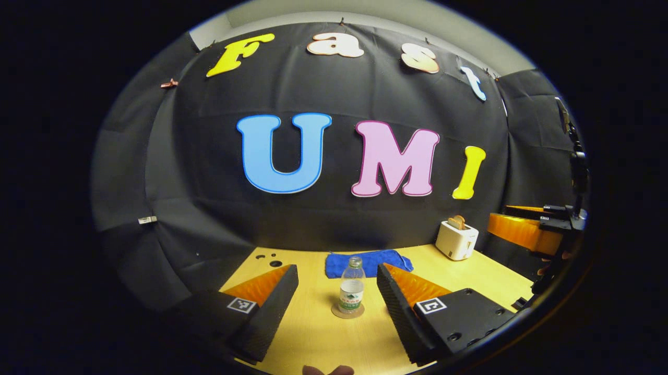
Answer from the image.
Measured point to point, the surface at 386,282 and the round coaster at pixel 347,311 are 13.8in apart.
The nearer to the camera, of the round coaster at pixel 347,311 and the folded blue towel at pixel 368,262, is the round coaster.
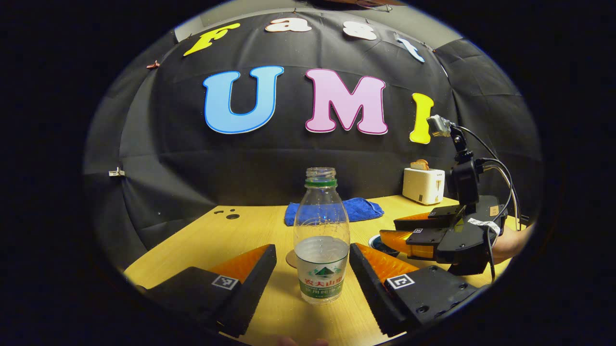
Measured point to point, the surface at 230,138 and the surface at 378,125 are 21.8in apart.
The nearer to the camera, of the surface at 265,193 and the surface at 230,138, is the surface at 230,138.
